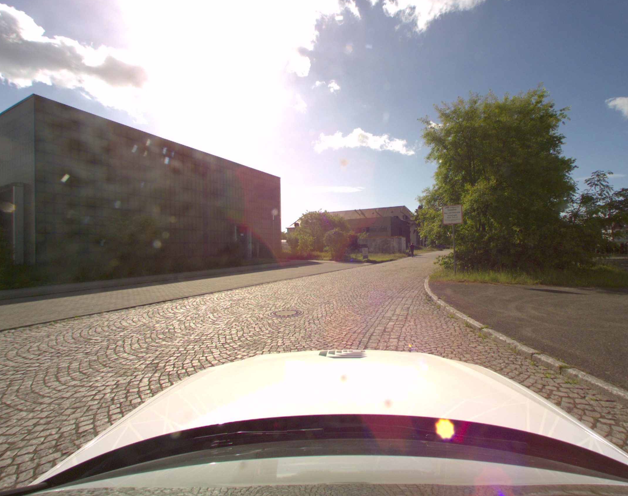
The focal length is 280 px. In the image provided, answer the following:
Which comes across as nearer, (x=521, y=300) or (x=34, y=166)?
(x=521, y=300)

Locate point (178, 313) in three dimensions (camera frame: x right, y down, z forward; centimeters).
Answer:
(-299, 144, 668)

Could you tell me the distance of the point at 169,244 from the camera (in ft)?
68.2

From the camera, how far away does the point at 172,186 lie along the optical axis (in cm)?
2483

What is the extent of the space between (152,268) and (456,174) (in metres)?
16.5

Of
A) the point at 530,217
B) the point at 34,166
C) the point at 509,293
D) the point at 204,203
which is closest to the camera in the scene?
the point at 509,293

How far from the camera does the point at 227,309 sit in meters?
7.06

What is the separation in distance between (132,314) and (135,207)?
18.6m

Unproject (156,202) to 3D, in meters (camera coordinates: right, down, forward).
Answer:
(-12.38, -3.58, 23.74)

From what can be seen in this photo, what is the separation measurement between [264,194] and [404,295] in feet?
95.6

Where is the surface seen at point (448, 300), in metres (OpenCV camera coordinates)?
(3.36, 1.29, 6.81)

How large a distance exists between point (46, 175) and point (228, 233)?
14.0 meters

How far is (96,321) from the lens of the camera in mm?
6293

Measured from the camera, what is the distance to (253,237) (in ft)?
108

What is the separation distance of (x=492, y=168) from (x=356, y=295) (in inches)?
315

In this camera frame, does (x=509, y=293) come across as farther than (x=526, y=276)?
No

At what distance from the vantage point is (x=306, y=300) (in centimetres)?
781

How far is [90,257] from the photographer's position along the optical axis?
20.0m

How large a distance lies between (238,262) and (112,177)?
412 inches

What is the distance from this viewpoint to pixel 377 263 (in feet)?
78.4

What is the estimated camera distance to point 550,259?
10839 millimetres

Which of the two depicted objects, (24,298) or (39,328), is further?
(24,298)

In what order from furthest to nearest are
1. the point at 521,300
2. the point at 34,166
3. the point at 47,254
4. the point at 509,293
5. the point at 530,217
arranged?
the point at 34,166 > the point at 47,254 > the point at 530,217 > the point at 509,293 > the point at 521,300
